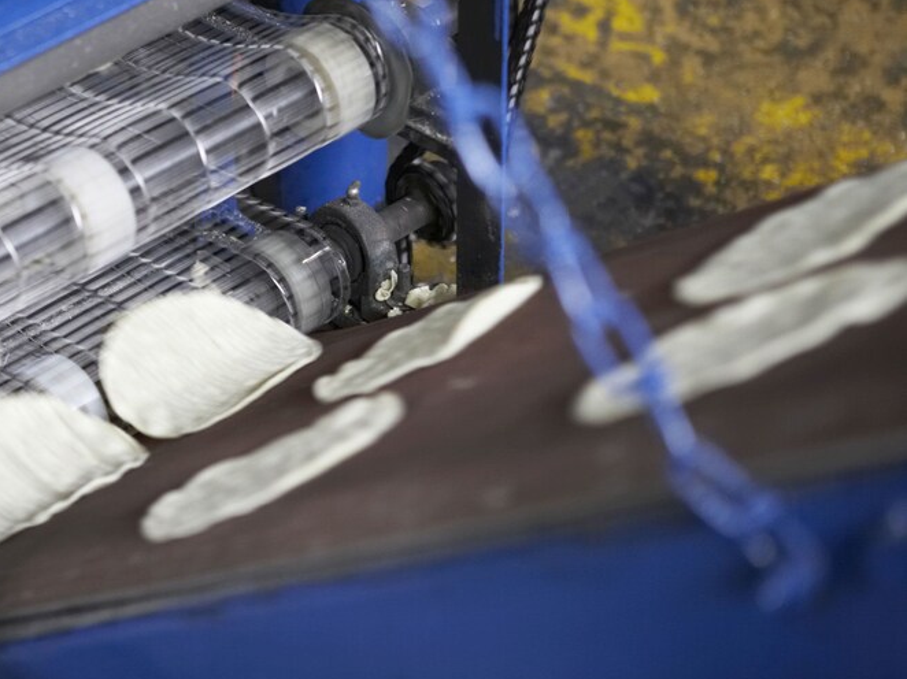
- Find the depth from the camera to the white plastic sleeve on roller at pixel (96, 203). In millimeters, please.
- Depth: 1511 mm.
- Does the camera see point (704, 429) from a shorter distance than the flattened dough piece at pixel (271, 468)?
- Yes.
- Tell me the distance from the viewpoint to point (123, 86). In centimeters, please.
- Roughly 161.9 cm from the viewpoint.
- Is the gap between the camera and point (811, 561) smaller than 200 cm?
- Yes.
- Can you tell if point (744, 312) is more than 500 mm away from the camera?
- Yes.
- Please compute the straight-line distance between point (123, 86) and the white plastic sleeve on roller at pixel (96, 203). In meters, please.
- Looks like 0.130 m.
